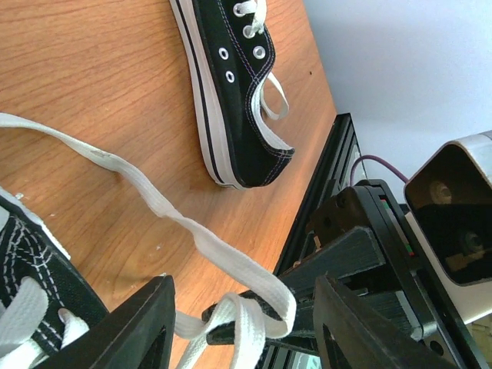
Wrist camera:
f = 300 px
To aim straight at the shoe at 229,49, how far up or down in the tool frame should the gripper travel (cm)?
Up by 7.0 cm.
How much more must the gripper move forward for its fingers to be level with the shoe at 229,49 (cm)?
18.2 cm.
Where does the shoe at 229,49 sit laterally compared with the fingertips (cm)?
Left by 1.2 cm.
